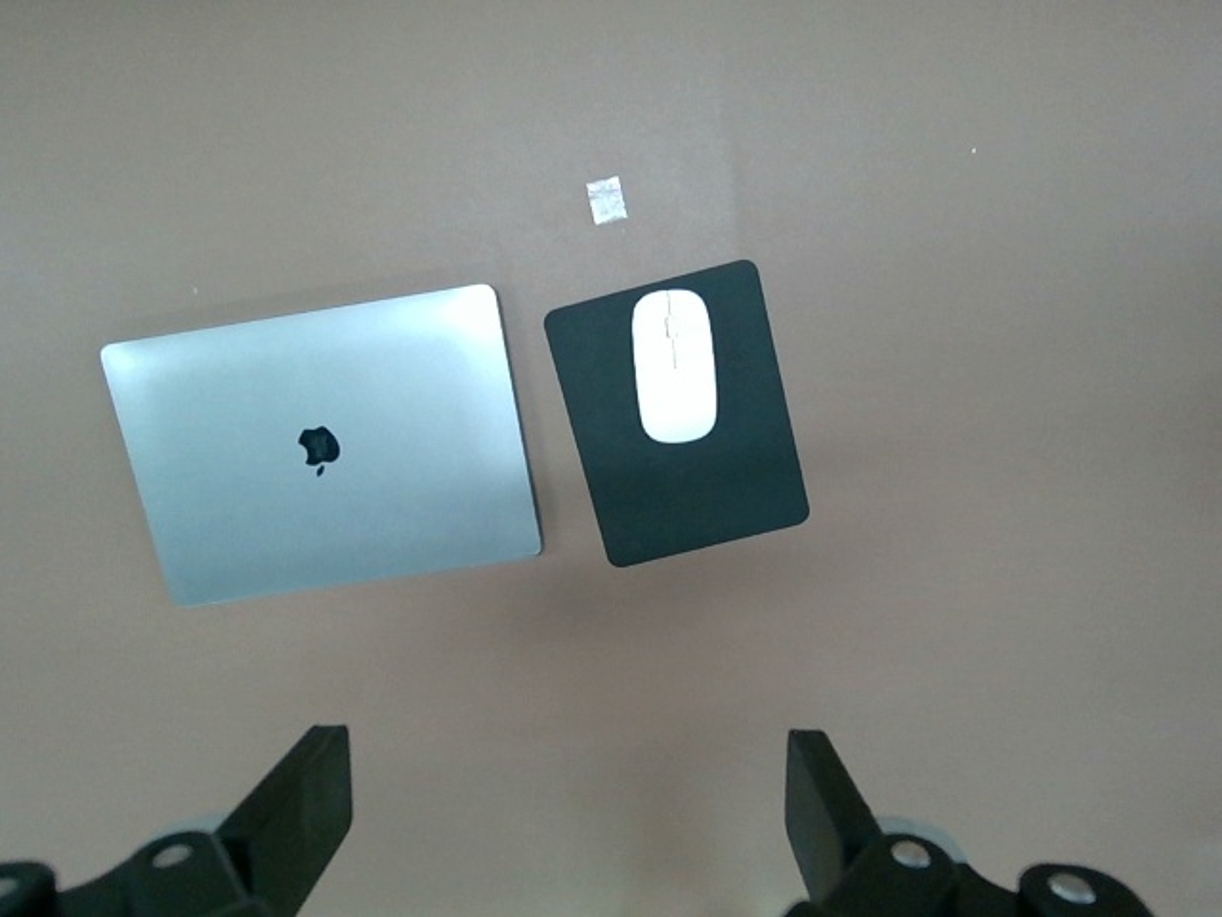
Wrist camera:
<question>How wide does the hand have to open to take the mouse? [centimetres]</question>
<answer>6.0 cm</answer>
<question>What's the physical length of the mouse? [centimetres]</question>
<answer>11.3 cm</answer>
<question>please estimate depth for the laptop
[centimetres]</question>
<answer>56.1 cm</answer>
